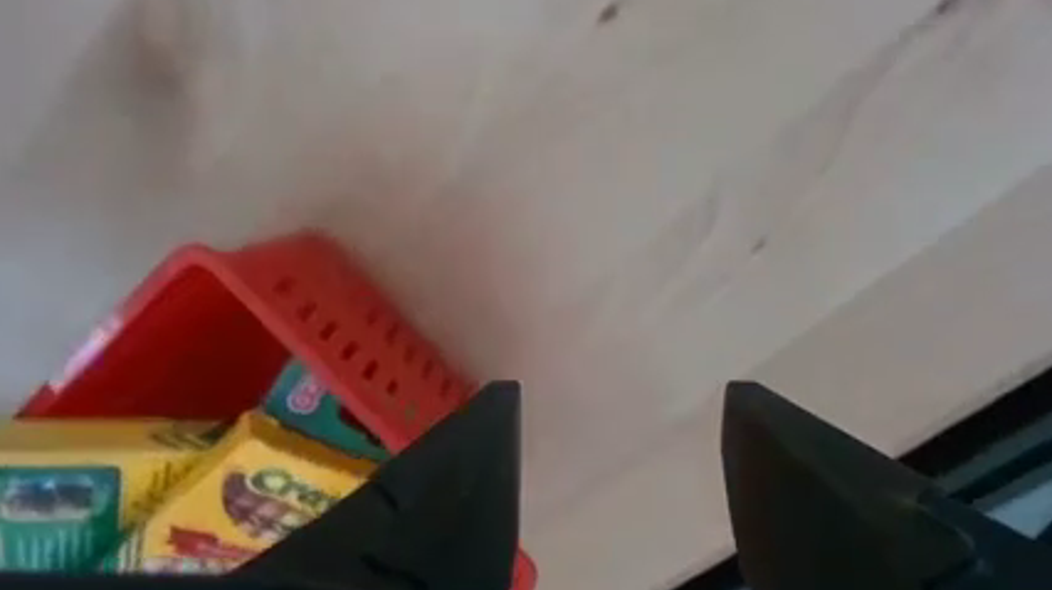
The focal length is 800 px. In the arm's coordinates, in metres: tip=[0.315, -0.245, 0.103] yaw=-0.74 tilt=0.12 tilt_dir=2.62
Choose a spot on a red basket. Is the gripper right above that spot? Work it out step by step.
Red basket: at (188, 346)
Where the gripper would land: (635, 202)
Error right in the picture ≈ -0.117 m
Error up in the picture ≈ -0.036 m
Picture right, in the arm's axes = (cos(yaw), sin(yaw)) = (cos(-0.74), sin(-0.74)) = (0.738, -0.674)
Picture up, in the arm's axes = (-sin(yaw), cos(yaw)) = (0.674, 0.738)
Move = error right × picture right + error up × picture up = -0.117 × (0.738, -0.674) + (-0.036) × (0.674, 0.738) = (-0.111, 0.052) m
Goal = tip + move = (0.315, -0.245) + (-0.111, 0.052) = (0.204, -0.193) m
Length of the move = √((-0.111)² + 0.052²) = 0.123 m
Lined up (within 0.02 m)? 0.123 ≥ 0.02, so no
